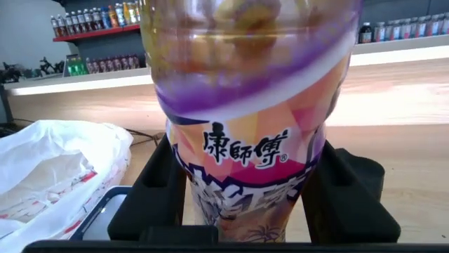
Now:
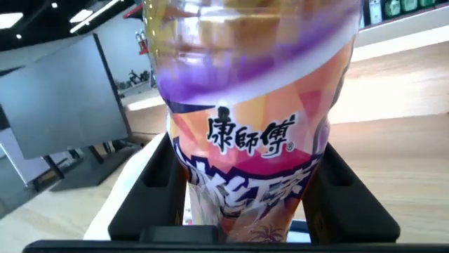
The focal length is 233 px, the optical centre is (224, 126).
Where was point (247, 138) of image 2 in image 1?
moved
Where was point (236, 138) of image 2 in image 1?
moved
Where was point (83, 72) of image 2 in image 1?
out of view
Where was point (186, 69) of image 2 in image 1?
moved
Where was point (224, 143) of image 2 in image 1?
moved
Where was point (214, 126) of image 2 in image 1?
moved
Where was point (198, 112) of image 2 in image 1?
moved
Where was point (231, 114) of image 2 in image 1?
moved
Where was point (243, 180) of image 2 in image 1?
moved
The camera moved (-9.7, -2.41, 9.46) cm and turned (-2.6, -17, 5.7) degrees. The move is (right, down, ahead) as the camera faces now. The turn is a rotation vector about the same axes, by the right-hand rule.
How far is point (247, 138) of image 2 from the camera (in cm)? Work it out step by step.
In image 1: it moved, so can't triangulate
Depth by eye: about 6.7 cm
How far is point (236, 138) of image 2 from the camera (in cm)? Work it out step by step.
In image 1: it moved, so can't triangulate
Depth by eye: about 6.7 cm
